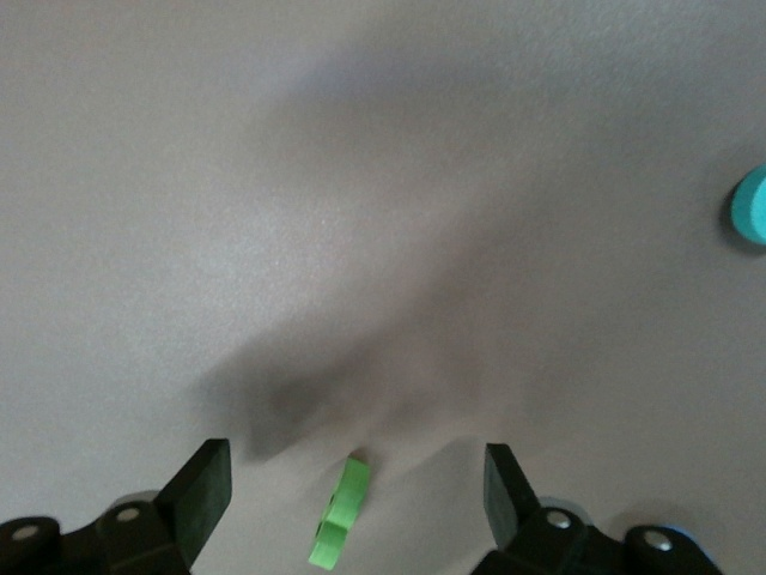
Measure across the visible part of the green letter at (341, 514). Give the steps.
Actual size ≈ 1.1 cm
Opposite edges: (325, 507), (355, 520)
Apparent size = √((355 − 325)² + (520 − 507)²) = 33 px
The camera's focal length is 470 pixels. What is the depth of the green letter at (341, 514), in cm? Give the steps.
Distance = focal length × actual size / apparent size = 470 × 1.1 / 33 = 15.7 cm
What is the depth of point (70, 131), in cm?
13.9
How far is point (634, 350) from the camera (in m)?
0.15
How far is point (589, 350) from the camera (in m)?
0.15
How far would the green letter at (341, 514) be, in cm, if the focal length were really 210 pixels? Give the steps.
Distance = focal length × actual size / apparent size = 210 × 1.1 / 33 = 7.0 cm
